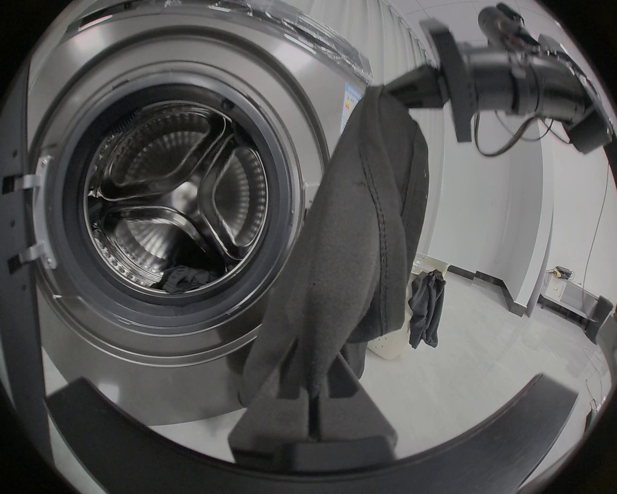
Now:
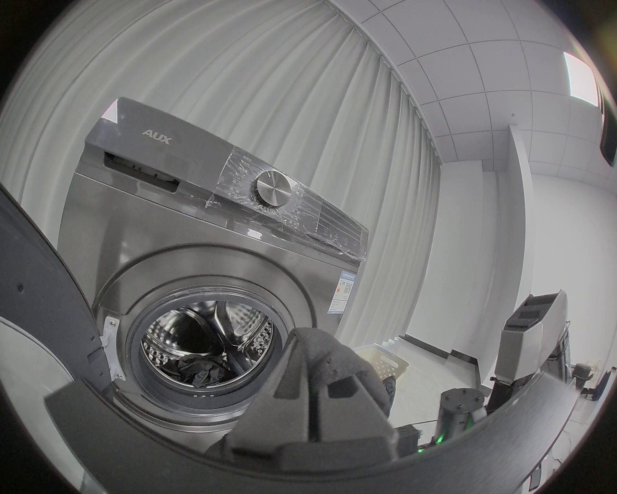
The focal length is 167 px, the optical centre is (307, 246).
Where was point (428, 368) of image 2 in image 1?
[456, 287]
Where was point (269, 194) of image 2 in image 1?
out of view
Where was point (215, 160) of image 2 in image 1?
out of view
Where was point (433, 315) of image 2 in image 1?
[454, 234]
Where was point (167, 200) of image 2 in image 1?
out of view
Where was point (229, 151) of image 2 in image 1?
out of view
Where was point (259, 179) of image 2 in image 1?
out of view
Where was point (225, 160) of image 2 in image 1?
out of view
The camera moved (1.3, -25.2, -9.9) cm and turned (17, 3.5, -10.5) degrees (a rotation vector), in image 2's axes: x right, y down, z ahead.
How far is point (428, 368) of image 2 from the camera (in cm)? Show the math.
Same point in image 1: (456, 287)
Lens distortion: too large to triangulate
Estimated depth ≈ 127.3 cm
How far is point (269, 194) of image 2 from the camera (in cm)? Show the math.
Same point in image 1: out of view, so can't triangulate
Estimated depth ≈ 24.1 cm
